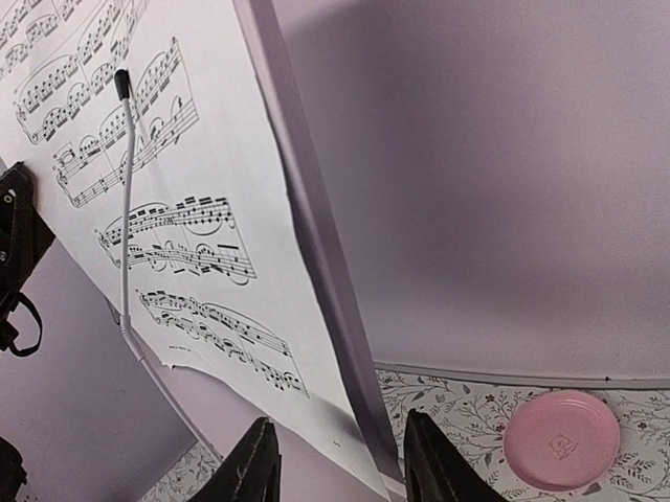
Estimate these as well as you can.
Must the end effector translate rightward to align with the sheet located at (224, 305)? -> Nope.
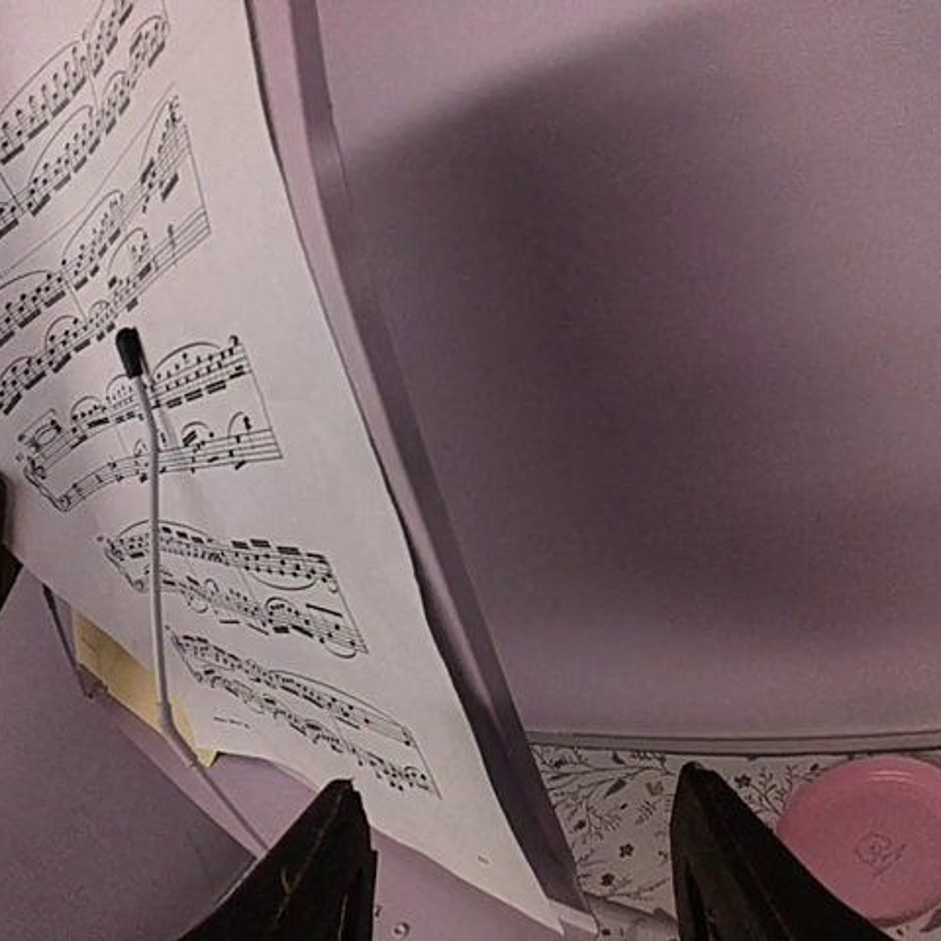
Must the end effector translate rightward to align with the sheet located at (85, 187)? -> Nope.
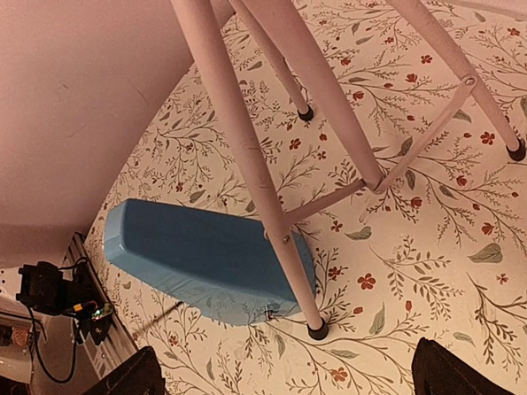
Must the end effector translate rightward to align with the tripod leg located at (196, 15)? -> Nope.
